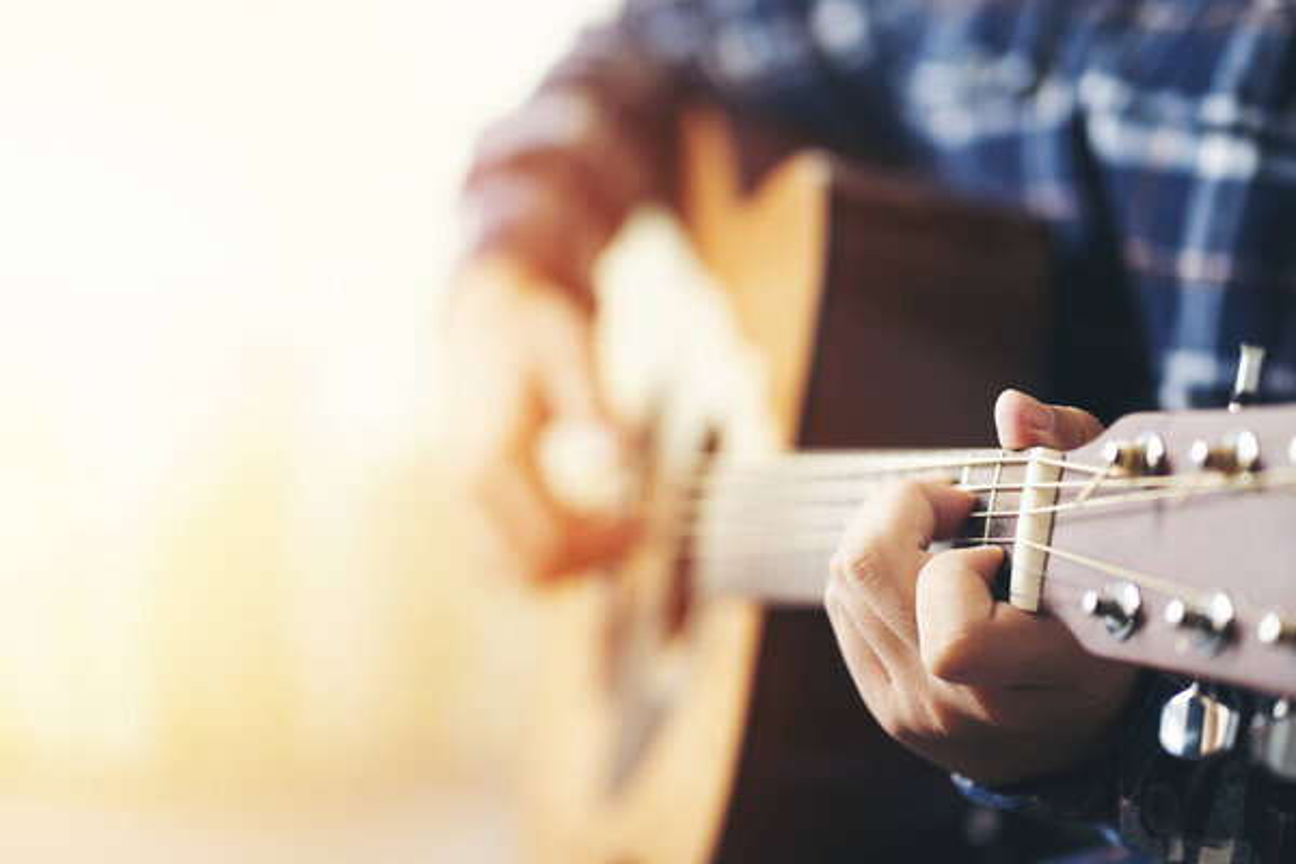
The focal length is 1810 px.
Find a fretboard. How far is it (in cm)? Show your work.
Pixel: (815, 510)
Edge pixels: (681, 545), (1022, 459)
Size in pixels = sqrt((1022 - 681)^2 + (545 - 459)^2) = 352 px
True size ≈ 13.6 cm
Distance from the camera = focal length * true size / size in pixels = 1810 * 13.6 / 352 = 69.9 cm
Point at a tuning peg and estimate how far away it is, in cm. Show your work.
Pixel: (1197, 724)
Edge pixels: (1161, 724), (1236, 726)
Size in pixels = sqrt((1236 - 1161)^2 + (726 - 724)^2) = 75 px
True size ≈ 1.9 cm
Distance from the camera = focal length * true size / size in pixels = 1810 * 1.9 / 75 = 45.9 cm
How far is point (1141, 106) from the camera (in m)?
0.734
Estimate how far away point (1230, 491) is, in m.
0.411
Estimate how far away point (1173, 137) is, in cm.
71.5
